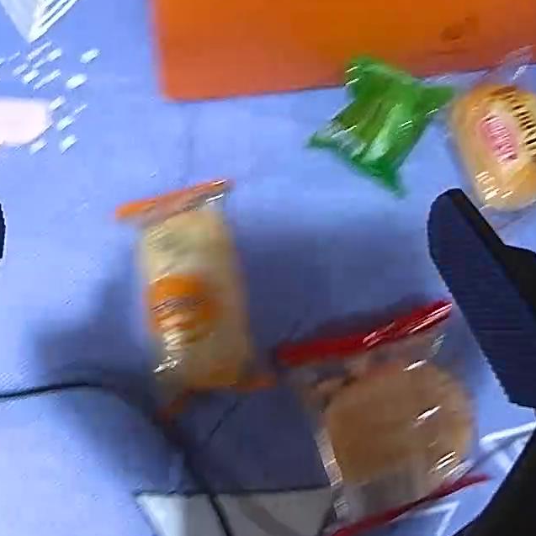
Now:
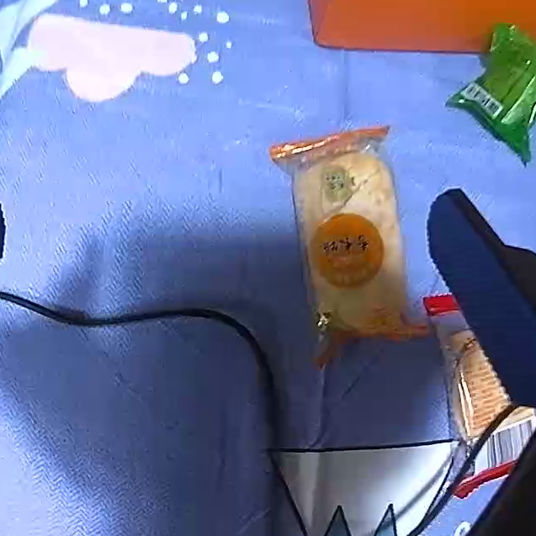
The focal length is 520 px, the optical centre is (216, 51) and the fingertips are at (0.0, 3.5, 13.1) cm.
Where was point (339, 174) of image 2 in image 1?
[168, 235]
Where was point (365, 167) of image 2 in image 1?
[201, 224]
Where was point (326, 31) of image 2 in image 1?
[174, 85]
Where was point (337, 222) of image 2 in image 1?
[165, 283]
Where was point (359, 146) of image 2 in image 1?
[199, 202]
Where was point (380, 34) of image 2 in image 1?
[232, 81]
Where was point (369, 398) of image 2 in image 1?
[230, 446]
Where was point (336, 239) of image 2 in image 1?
[166, 299]
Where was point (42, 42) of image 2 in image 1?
out of view
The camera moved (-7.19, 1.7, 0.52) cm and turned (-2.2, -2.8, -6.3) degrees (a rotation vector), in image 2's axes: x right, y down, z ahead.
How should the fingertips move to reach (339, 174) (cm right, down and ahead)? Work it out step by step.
Match in image 1: (168, 235)
Lens distortion: small
Corrected for the turn = (168, 235) rotated by (2.2, 2.8, 6.3) degrees = (175, 207)
Shift in x = 175 - 339 = -164 px
Pixels from centre = 175 - 216 = -41 px
Depth = (focal length · move right - pixels from centre · move ahead) / shift = (520 · (-7.19) - (-41) · 0.52) / (-164) = (-3738.8 - (-21.32)) / (-164) = -3717.48 / (-164) = 22.7 cm
Right of the camera ≈ 5.6 cm
Down from the camera ≈ 5.6 cm
Offset = (right, down, depth) - fingertips = (5.6, 5.6, 22.7) - (0.0, 3.5, 13.1) = (5.6, 2.1, 9.6) cm
Is that point where the fingertips would close? no
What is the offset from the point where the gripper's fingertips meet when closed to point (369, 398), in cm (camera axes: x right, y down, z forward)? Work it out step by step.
Match in image 1: (230, 446)
Lens distortion: too large to triangulate
Depth by eye ≈ 18.4 cm
Right of the camera ≈ 6.8 cm
Down from the camera ≈ 15.2 cm
Offset = (right, down, depth) - fingertips = (6.8, 15.2, 18.4) - (0.0, 3.5, 13.1) = (6.8, 11.7, 5.3) cm
Is that point where the fingertips would close? no
